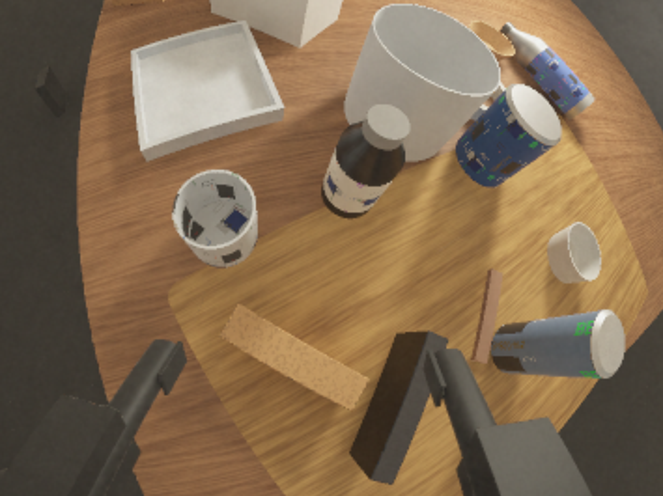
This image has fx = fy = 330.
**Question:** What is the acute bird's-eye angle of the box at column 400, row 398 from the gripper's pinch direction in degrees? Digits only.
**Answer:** 69

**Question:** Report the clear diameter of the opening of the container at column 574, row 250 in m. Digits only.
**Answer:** 0.069

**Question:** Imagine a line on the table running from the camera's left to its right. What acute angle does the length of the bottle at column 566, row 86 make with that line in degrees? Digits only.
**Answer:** 49

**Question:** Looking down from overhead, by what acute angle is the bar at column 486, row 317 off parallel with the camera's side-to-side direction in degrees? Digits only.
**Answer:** 73

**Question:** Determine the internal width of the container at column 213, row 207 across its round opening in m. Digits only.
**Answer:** 0.058

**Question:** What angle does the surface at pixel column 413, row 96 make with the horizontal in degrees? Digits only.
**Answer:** 90

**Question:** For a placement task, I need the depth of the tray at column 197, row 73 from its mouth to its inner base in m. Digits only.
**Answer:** 0.015

